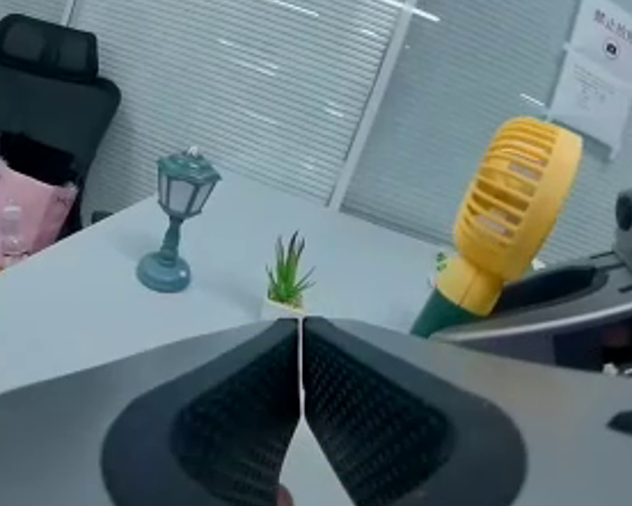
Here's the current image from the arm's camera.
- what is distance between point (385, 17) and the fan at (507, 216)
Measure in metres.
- 0.970 m
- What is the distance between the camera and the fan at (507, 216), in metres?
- 0.133 m
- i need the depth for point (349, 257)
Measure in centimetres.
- 76.1 cm
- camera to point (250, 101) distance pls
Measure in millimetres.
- 949 mm
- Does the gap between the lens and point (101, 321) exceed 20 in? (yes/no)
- no
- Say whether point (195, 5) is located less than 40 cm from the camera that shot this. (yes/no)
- no
